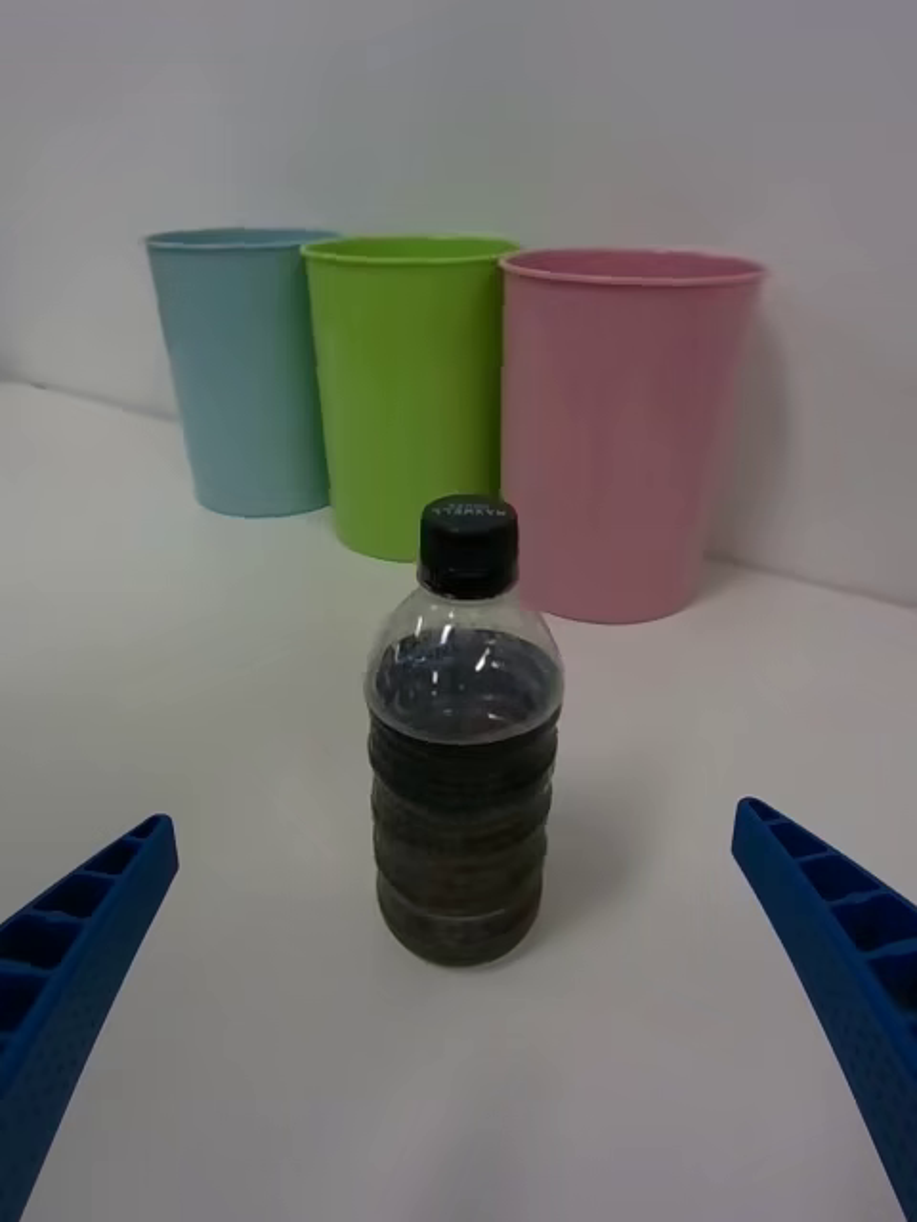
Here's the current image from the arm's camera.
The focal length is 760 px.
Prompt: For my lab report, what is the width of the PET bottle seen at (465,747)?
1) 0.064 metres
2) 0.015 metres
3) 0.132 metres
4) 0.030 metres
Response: 1) 0.064 metres

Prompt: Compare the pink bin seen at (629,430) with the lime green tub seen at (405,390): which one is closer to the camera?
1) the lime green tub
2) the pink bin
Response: 2) the pink bin

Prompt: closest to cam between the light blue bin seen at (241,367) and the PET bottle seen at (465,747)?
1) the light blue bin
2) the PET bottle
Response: 2) the PET bottle

